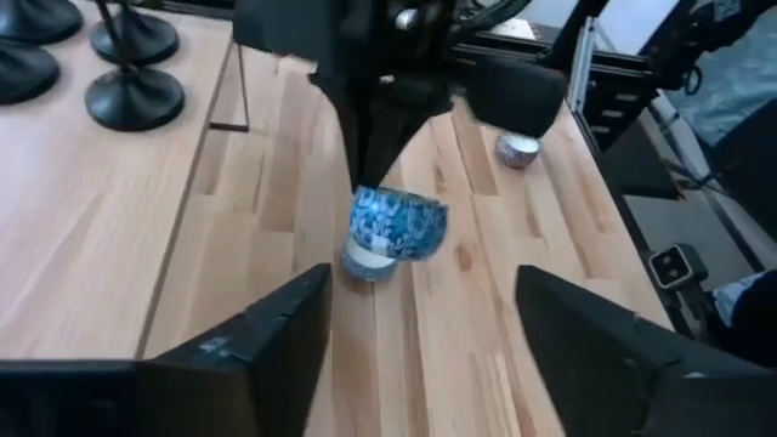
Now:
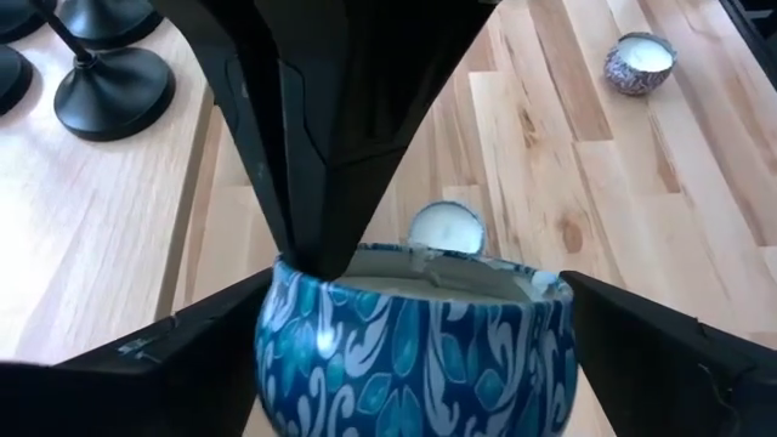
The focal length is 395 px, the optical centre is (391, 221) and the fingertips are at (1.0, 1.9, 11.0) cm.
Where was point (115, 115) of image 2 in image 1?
[136, 115]
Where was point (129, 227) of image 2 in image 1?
[142, 197]
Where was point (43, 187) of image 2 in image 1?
[69, 156]
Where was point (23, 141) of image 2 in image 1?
[52, 120]
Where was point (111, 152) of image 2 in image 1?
[127, 139]
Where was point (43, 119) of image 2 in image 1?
[69, 107]
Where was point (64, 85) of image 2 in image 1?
[99, 85]
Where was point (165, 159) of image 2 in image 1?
[174, 152]
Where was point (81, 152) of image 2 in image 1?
[103, 136]
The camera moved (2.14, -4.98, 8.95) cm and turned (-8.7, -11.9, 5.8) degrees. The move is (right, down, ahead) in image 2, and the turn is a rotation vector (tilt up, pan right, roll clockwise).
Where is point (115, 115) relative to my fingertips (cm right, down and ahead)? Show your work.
Same point in image 1: (136, 115)
Lens distortion: small
Corrected for the turn = (136, 115) rotated by (8.7, 11.9, -5.8) degrees = (220, 84)
Disparity in x = 220 - 115 = 105 px
Pixels from centre = 220 - 391 = -171 px
Depth = (focal length * move right - pixels from centre * move ahead) / disparity = (395 * 2.14 - (-171) * 8.95) / 105 = (845.3 - (-1530.45)) / 105 = 2375.75 / 105 = 22.6 cm
Right of the camera ~ -16.0 cm
Down from the camera ~ -6.2 cm
From the fingertips = (right, down, depth) - fingertips = (-16.0, -6.2, 22.6) - (1.0, 1.9, 11.0) = (-17.0, -8.1, 11.6) cm
Would closing now pinch that exact spot? no
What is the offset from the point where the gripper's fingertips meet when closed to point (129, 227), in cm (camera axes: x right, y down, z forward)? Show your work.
Same point in image 1: (142, 197)
Lens distortion: small
Corrected for the turn = (142, 197) rotated by (8.7, 11.9, -5.8) degrees = (238, 161)
Disparity in x = 238 - 129 = 109 px
Pixels from centre = 238 - 391 = -153 px
Depth = (focal length * move right - pixels from centre * move ahead) / disparity = (395 * 2.14 - (-153) * 8.95) / 109 = (845.3 - (-1369.35)) / 109 = 2214.65 / 109 = 20.3 cm
Right of the camera ~ -13.6 cm
Down from the camera ~ 0.3 cm
From the fingertips = (right, down, depth) - fingertips = (-13.6, 0.3, 20.3) - (1.0, 1.9, 11.0) = (-14.6, -1.6, 9.3) cm
Would closing now pinch that exact spot? no
